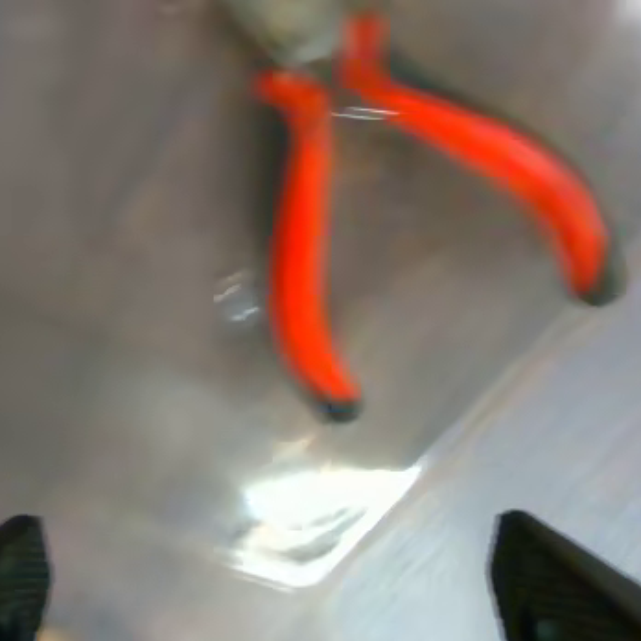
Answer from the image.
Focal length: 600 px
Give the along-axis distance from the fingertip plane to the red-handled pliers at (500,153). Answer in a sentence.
Along where the gripper points, the separation between its tips and the red-handled pliers at (500,153) is 7.1cm.
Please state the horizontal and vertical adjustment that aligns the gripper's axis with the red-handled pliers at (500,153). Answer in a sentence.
The sideways and vertical offset from the gripper's axis to the red-handled pliers at (500,153) is 5.2cm right and 4.9cm up.
